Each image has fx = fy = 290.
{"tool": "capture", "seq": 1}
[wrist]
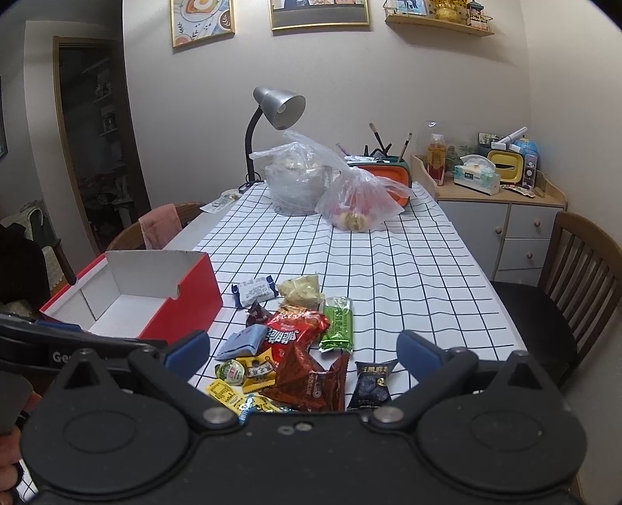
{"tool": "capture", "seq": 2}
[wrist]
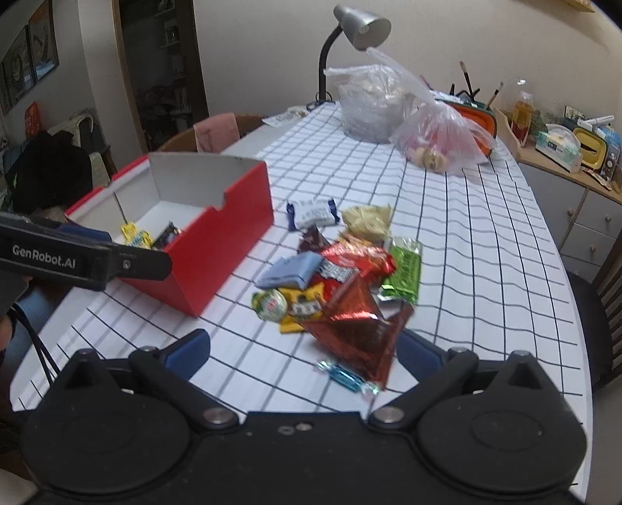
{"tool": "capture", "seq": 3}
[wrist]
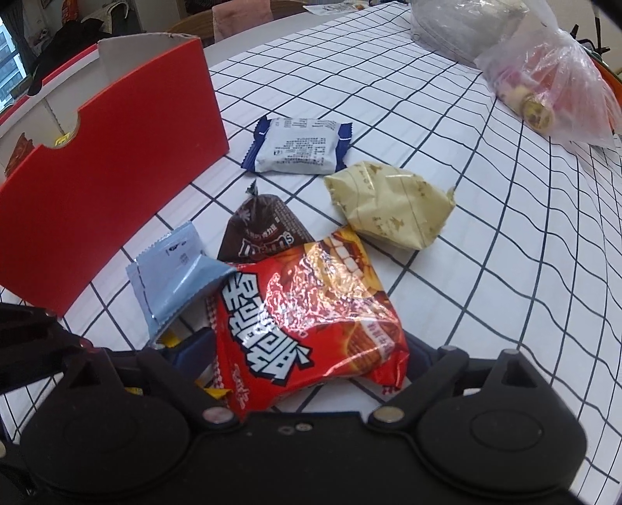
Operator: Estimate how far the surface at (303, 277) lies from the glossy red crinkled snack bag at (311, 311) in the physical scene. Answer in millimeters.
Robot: 16 mm
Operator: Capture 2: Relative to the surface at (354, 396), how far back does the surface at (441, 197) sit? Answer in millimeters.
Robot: 246 mm
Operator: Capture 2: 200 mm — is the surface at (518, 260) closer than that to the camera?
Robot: No
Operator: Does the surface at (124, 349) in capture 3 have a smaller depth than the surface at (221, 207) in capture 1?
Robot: Yes
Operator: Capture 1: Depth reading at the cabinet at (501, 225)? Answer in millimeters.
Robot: 848 mm
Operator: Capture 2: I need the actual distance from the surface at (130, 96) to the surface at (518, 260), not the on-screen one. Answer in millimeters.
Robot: 2438 mm
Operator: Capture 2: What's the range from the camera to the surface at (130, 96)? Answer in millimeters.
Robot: 1627 mm
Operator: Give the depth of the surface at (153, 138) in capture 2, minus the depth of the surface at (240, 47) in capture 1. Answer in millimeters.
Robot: 2039 mm
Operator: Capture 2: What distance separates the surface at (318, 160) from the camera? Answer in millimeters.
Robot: 628 mm
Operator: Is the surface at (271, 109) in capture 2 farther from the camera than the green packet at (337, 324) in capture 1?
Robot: Yes
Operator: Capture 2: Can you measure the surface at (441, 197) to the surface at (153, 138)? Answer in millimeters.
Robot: 3542 mm
